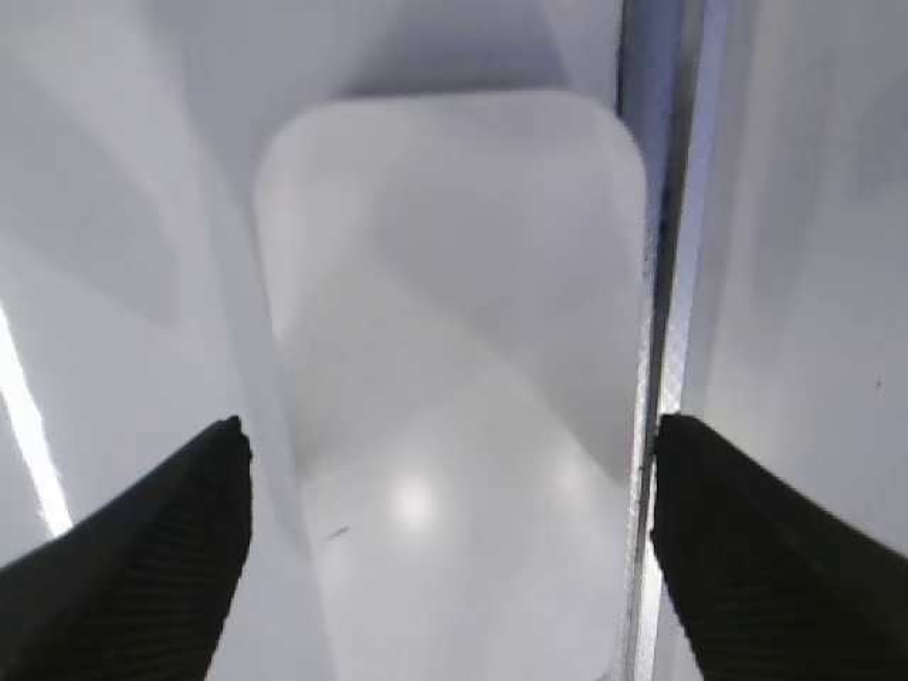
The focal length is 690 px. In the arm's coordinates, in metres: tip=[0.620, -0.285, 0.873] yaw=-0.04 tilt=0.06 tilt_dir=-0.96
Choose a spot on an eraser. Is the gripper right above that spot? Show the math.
Eraser: at (454, 356)
Where the gripper would land: (446, 414)
Gap right in the picture ≈ 0.001 m
Gap up in the picture ≈ 0.013 m
Picture right, in the arm's axes = (cos(yaw), sin(yaw)) = (cos(-0.04), sin(-0.04)) = (0.999, -0.040)
Picture up, in the arm's axes = (-sin(yaw), cos(yaw)) = (0.040, 0.999)
Move = gap right · picture right + gap up · picture up = 0.001 · (0.999, -0.040) + 0.013 · (0.040, 0.999) = (0.002, 0.013) m
New position = tip + move = (0.620, -0.285) + (0.002, 0.013) = (0.622, -0.272) m
Length of the move = √(0.002² + 0.013²) = 0.013 m
Lined up (within 0.02 m)? 0.013 < 0.02, so yes
